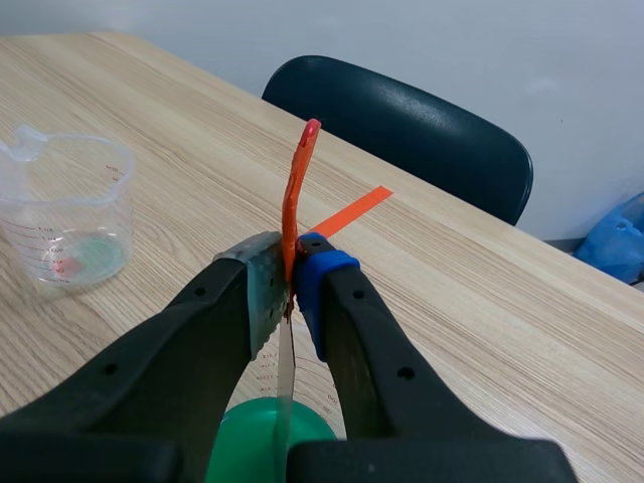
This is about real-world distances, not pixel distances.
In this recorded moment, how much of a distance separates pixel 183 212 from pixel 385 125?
0.33 m

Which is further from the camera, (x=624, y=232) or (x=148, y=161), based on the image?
(x=624, y=232)

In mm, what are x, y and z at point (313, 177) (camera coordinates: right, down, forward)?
(-18, -74, 479)

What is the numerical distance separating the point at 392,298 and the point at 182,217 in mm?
212

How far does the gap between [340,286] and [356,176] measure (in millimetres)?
420

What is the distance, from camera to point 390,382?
63 millimetres

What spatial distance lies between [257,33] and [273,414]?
0.83 meters

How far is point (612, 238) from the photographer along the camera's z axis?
156.4cm

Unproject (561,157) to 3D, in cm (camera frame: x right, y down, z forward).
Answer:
(80.7, -28.1, 134.5)

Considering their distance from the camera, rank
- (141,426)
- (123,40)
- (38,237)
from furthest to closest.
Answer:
(123,40)
(38,237)
(141,426)

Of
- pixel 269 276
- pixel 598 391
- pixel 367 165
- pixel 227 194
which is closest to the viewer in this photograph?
pixel 269 276

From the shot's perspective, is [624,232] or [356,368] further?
[624,232]

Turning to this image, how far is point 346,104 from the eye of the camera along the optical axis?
1.982 feet

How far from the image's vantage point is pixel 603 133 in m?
1.32

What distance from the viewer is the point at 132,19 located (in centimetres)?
75.2

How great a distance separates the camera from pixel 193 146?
1.581ft

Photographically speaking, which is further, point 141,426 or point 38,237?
point 38,237

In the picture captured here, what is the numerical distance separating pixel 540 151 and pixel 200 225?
127.3 cm

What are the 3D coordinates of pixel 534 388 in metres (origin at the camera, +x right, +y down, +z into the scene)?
(0.161, 0.117, 0.303)

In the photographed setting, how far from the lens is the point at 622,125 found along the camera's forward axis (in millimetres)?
1318

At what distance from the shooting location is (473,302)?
0.36 meters

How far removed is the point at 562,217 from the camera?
1591 mm

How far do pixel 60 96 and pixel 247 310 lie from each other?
1.881ft
